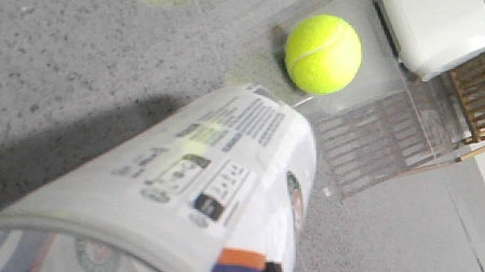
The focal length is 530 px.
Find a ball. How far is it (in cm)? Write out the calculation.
Position in the image: (322, 46)
Edge pixels: (323, 15), (323, 93)
Span in the image = 93 - 15 = 78 px
True span ≈ 6.1 cm
Distance = focal length × true span / span in the image = 530 × 6.1 / 78 = 41.4 cm
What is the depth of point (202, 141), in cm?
14.8
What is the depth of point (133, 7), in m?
0.277
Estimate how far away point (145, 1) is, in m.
0.288
